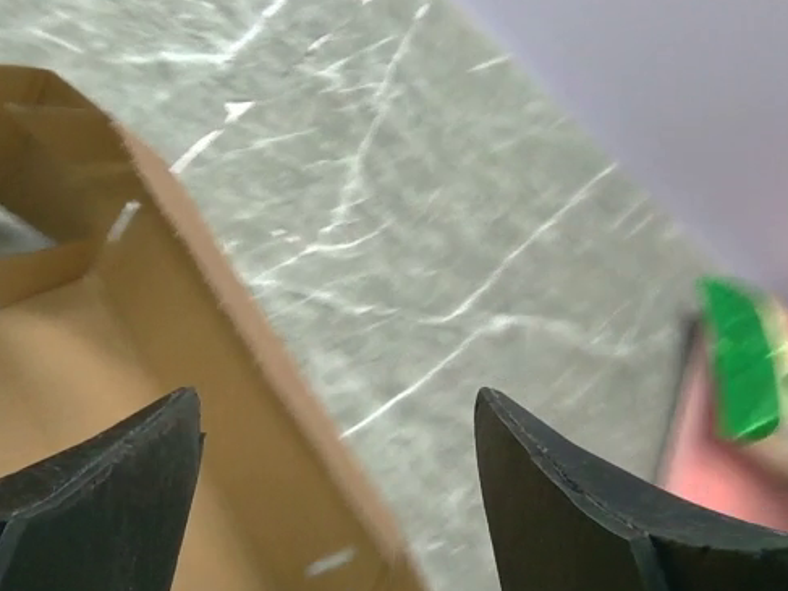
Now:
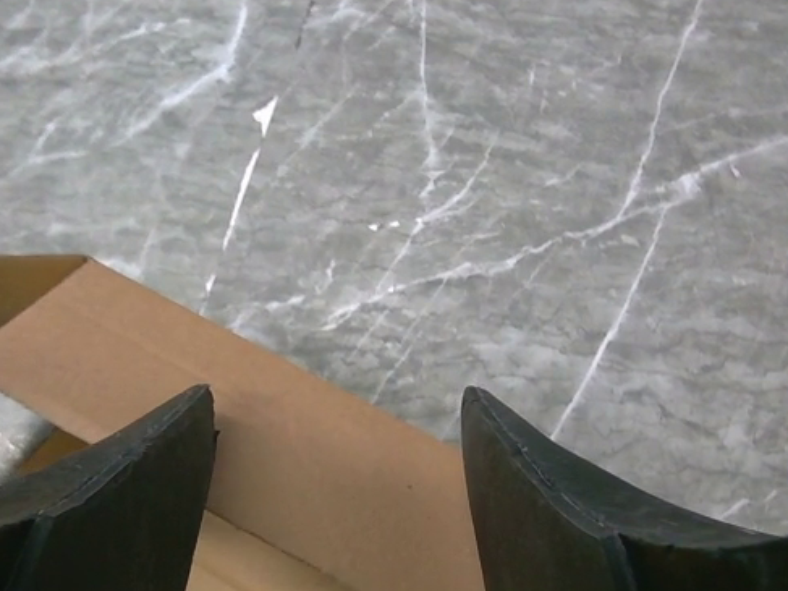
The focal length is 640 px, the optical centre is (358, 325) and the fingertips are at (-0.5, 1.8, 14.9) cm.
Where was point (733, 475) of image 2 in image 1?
[443, 523]
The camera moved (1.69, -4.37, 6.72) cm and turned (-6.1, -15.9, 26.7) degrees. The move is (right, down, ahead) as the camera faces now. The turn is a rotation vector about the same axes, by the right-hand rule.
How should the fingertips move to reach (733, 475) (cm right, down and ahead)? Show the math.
In image 1: (443, 523)
Lens distortion: small
Without the rotation = (443, 523) rotated by (6.1, 15.9, -26.7) degrees = (698, 362)
Parallax in y = 362 − 475 = -113 px
Pixels from centre = 362 − 325 = 37 px
Depth = (focal length × move down − pixels from centre × move ahead) / parallax = (640 × (-4.37) − 37 × 6.72) / (-113) = (-2796.8 − 248.64) / (-113) = -3045.44 / (-113) = 27.0 cm
Right of the camera ≈ 16.0 cm
Down from the camera ≈ 6.4 cm
Offset = (right, down, depth) − fingertips = (16.0, 6.4, 27.0) − (-0.5, 1.8, 14.9) = (16.5, 4.6, 12.1) cm
If I closed now, would that point be between the fingertips? no
